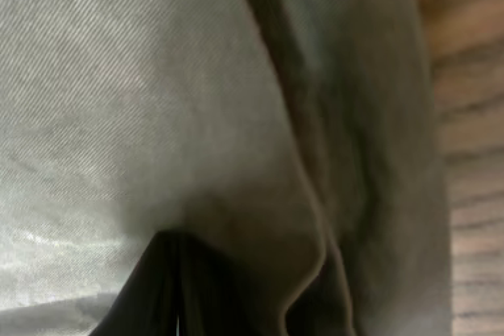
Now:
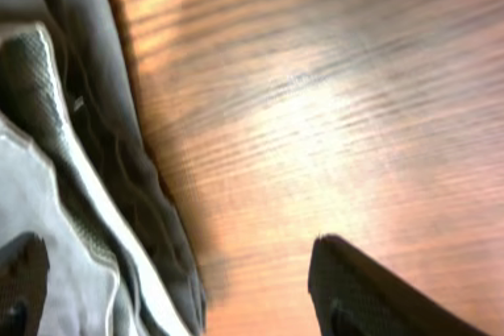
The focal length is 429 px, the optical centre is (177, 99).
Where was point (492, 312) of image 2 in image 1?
out of view
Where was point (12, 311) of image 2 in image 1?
on the gripper
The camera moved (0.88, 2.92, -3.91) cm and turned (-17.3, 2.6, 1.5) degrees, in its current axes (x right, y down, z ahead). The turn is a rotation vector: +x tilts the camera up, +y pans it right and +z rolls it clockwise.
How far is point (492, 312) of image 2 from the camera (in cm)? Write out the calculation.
In image 1: out of view, so can't triangulate
Depth by eye ≈ 18.2 cm
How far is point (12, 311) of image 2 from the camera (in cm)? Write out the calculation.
In image 1: it moves with the camera, so can't triangulate
Depth by eye ≈ 7.8 cm
